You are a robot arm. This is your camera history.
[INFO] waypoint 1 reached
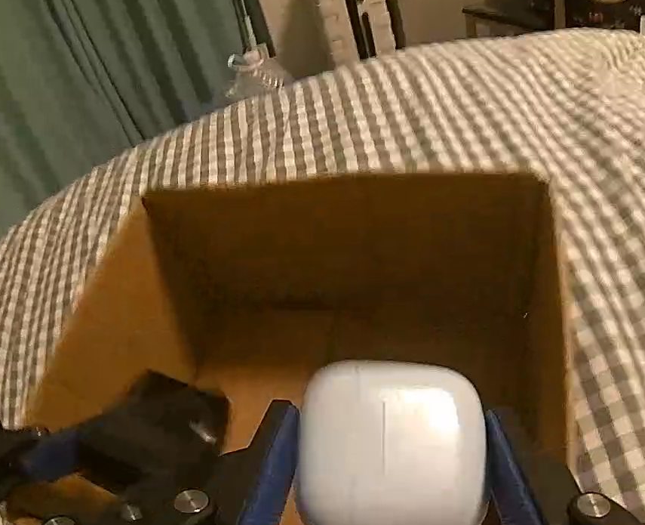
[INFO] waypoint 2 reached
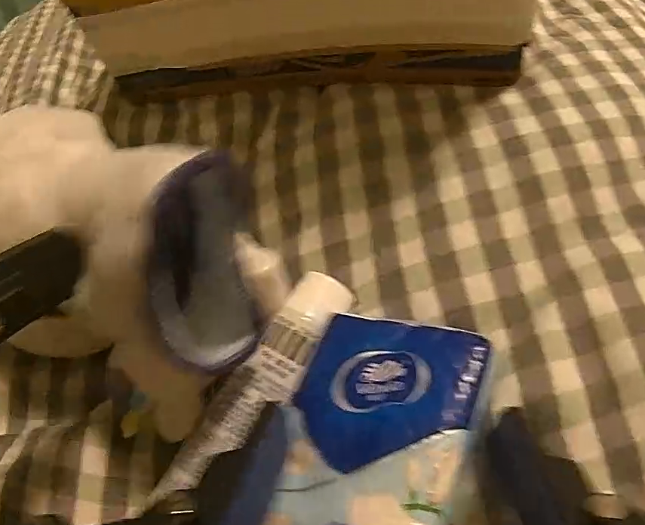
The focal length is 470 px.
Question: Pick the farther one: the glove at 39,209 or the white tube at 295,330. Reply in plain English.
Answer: The white tube is more distant.

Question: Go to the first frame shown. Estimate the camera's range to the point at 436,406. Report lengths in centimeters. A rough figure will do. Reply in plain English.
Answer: I'd estimate 10 cm.

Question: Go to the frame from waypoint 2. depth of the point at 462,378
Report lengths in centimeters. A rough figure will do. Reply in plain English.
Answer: It's 11 cm away.

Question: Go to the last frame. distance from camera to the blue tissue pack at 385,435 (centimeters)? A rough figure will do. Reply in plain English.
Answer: Depth: 11 cm.

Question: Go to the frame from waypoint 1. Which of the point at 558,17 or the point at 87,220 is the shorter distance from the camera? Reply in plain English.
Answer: The point at 87,220, it seems.

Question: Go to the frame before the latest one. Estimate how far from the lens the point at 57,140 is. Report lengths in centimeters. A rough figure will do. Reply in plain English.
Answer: I'd estimate 159 cm.

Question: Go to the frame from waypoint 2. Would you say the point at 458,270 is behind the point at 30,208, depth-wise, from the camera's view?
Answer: yes

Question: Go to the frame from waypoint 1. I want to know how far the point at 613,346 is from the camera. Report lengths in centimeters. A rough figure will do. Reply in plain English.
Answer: About 23 cm from the camera.

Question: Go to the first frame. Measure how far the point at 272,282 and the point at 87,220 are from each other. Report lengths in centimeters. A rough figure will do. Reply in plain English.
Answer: Around 33 cm, point to point.

